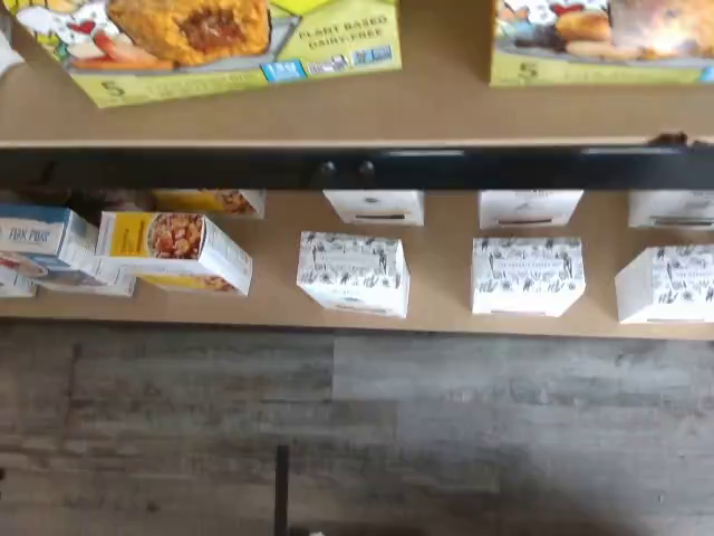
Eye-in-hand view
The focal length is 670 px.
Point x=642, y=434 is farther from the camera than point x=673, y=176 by 59.8 cm.
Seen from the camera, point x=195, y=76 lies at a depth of 31.6 cm.
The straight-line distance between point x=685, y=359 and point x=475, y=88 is 77.9 cm.
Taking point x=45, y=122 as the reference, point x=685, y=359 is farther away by 60.9 cm.
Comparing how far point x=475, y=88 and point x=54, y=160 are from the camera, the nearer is point x=475, y=88.
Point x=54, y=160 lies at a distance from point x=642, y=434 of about 84.6 cm.
